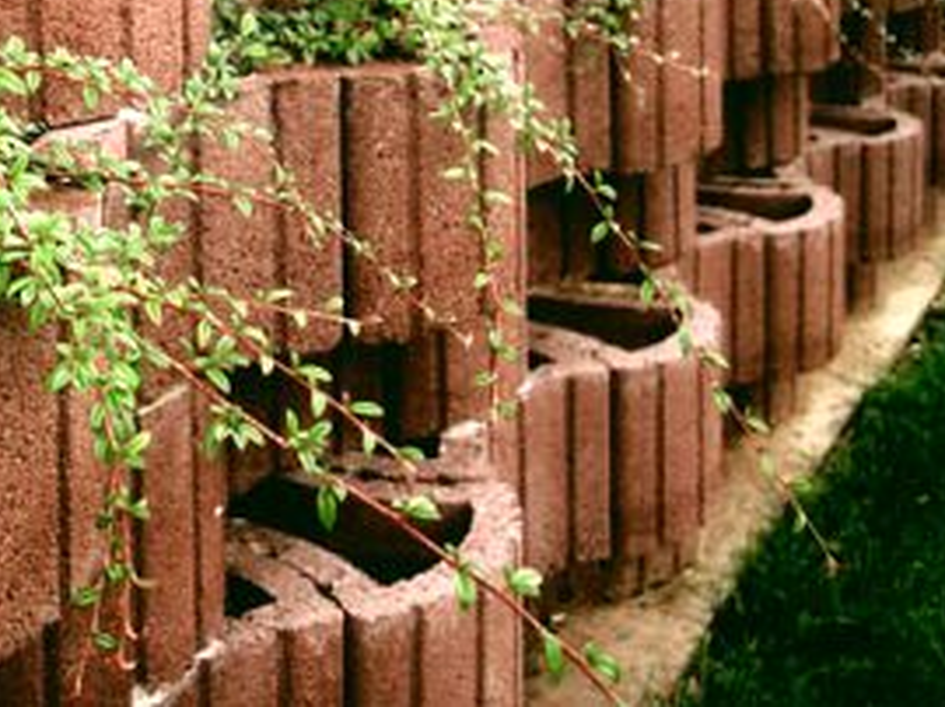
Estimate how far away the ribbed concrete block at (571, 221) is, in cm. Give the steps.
Endpoints: (525, 223), (696, 223)
Real size ~ 36.6 cm
Size in pixels = 696 - 525 = 171 px
Focal length ~ 1790 px
Depth = focal length * real size / size in pixels = 1790 * 36.6 / 171 = 383.1 cm
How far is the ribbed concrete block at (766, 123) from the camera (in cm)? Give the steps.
Endpoints: (766, 74), (766, 171)
Real size ~ 26.2 cm
Size in pixels = 171 - 74 = 97 px
Depth = focal length * real size / size in pixels = 1790 * 26.2 / 97 = 483.5 cm
